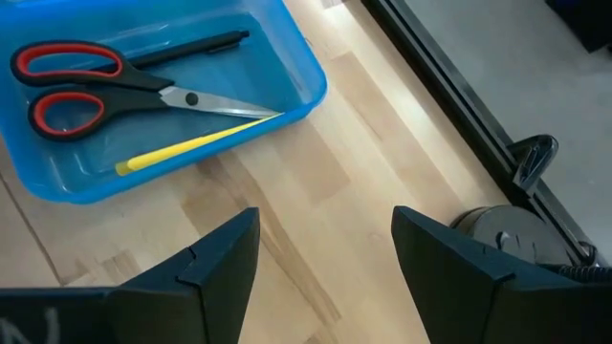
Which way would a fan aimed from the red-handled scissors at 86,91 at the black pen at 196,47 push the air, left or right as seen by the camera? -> right
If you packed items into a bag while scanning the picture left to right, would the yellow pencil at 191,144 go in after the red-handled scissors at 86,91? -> yes
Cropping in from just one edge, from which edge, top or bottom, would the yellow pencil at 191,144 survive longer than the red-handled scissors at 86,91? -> top
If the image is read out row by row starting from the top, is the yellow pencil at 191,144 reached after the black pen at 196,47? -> yes
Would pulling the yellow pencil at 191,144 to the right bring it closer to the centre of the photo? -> yes
